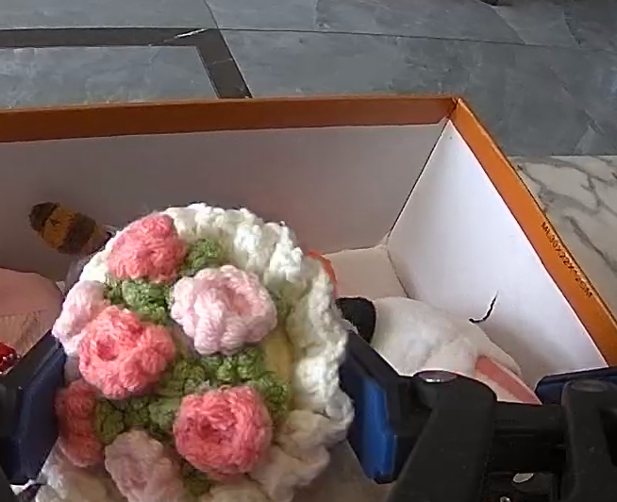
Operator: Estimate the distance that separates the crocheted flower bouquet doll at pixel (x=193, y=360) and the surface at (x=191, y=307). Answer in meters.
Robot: 0.010 meters.
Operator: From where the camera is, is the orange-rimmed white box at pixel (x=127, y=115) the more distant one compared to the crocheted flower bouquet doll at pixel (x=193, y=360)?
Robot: Yes.
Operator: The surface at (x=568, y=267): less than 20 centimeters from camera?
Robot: No.
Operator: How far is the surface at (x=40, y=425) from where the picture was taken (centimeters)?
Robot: 10.5 centimeters.
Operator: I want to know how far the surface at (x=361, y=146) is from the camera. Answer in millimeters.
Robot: 336 millimeters.
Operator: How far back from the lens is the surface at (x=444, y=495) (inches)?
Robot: 3.0 inches.
